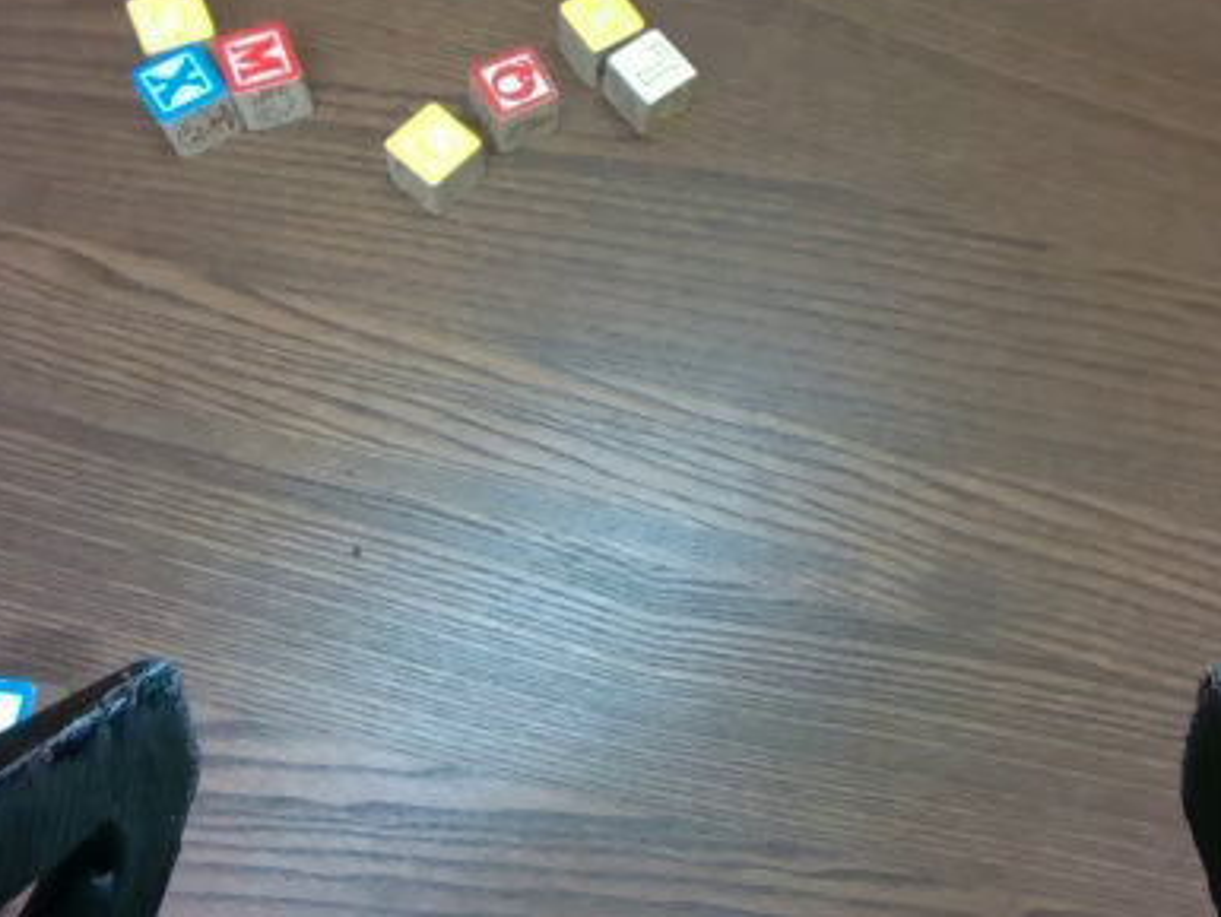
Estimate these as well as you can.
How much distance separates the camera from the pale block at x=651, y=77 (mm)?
approximately 459 mm
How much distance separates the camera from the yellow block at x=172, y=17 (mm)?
approximately 438 mm
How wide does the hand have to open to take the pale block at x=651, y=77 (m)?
approximately 0.037 m
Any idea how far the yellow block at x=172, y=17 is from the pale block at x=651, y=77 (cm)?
approximately 20.7 cm
